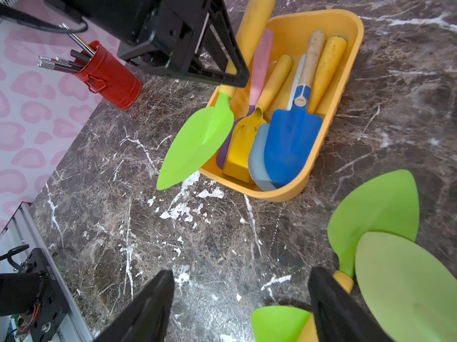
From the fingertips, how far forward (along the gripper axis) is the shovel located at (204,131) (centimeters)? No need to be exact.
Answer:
14
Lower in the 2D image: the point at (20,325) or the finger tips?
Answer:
the point at (20,325)
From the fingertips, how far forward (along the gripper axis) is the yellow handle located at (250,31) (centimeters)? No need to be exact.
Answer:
15
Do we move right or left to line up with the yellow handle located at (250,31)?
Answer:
right
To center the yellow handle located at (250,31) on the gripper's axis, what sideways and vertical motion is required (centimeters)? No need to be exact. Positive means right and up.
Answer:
(1, 12)
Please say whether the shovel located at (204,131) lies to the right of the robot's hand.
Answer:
no
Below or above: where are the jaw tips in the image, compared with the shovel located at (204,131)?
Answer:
below
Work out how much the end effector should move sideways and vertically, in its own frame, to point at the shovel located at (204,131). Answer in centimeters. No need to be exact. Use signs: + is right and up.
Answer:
(-4, 3)
